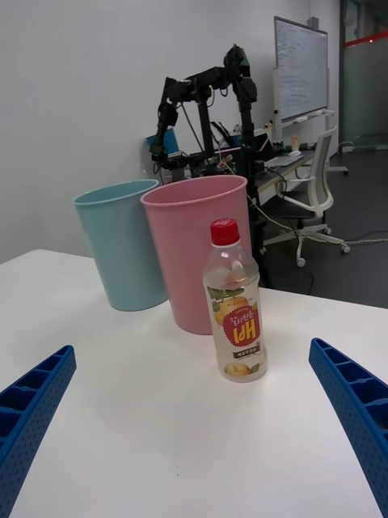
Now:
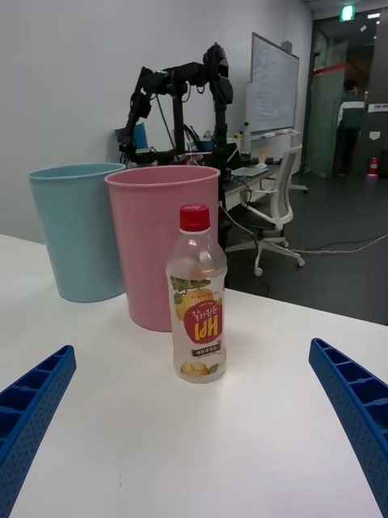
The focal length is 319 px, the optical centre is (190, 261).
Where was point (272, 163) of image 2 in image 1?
[307, 148]
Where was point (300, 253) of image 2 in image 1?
[343, 240]
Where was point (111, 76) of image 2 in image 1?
[138, 86]
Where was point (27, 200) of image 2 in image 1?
[72, 214]
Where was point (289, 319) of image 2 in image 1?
[328, 315]
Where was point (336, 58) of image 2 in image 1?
[370, 24]
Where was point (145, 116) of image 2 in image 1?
[173, 124]
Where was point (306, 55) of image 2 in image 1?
[335, 28]
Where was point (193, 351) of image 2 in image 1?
[234, 353]
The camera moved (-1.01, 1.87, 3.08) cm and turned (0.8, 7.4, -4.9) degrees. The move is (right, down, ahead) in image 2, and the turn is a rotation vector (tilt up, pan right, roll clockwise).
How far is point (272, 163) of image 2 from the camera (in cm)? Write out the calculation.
Same point in image 1: (307, 148)
Lens distortion: small
Corrected for the turn = (307, 148) rotated by (-0.8, -7.4, 4.9) degrees = (270, 166)
Shift in y = 166 - 163 = 3 px, too small to triangulate
Depth by eye ≈ 291.2 cm
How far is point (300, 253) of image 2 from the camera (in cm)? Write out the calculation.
Same point in image 1: (343, 240)
Lens distortion: small
Corrected for the turn = (343, 240) rotated by (-0.8, -7.4, 4.9) degrees = (296, 256)
Shift in x = 296 - 300 = -4 px, too small to triangulate
Depth by eye ≈ 276.7 cm
